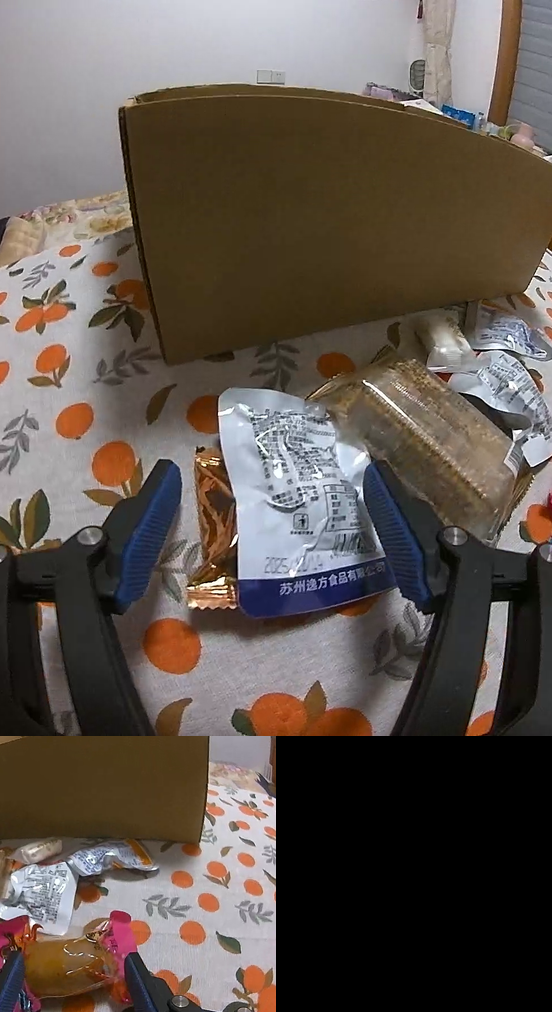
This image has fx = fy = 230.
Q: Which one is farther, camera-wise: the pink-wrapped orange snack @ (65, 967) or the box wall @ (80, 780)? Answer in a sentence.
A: Of the pink-wrapped orange snack @ (65, 967) and the box wall @ (80, 780), the more remote from the camera is the box wall.
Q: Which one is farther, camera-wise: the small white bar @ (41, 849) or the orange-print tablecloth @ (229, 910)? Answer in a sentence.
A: Of the small white bar @ (41, 849) and the orange-print tablecloth @ (229, 910), the more remote from the camera is the small white bar.
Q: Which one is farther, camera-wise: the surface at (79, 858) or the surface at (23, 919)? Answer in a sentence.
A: Of the surface at (79, 858) and the surface at (23, 919), the more remote from the camera is the surface at (79, 858).
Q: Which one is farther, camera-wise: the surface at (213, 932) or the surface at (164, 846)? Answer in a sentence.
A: Of the surface at (213, 932) and the surface at (164, 846), the more remote from the camera is the surface at (164, 846).
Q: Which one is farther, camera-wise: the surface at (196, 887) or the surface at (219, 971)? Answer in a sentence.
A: Of the surface at (196, 887) and the surface at (219, 971), the more remote from the camera is the surface at (196, 887).
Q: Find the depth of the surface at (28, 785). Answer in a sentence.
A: The distance from the camera to the surface at (28, 785) is 19.7 centimeters.
